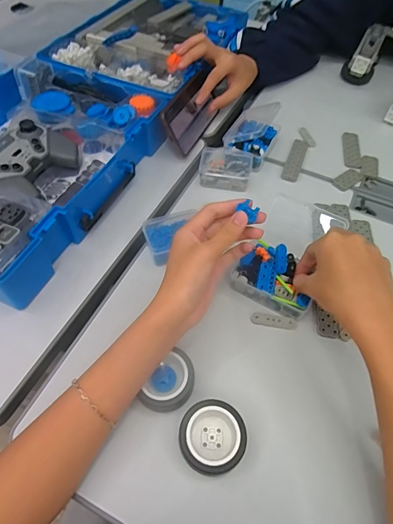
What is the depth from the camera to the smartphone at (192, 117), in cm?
56.3
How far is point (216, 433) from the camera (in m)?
0.309
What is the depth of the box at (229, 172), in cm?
52.8
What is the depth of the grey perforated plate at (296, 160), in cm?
55.6
